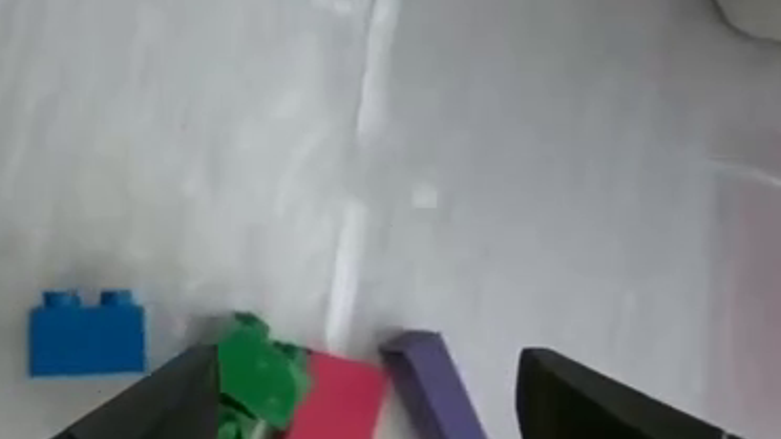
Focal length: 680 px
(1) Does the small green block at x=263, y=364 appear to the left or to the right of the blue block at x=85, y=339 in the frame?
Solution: right
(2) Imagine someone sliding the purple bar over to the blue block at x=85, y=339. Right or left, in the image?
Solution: left
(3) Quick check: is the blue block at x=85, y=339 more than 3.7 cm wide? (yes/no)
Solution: no
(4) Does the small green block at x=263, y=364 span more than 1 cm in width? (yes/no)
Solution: yes
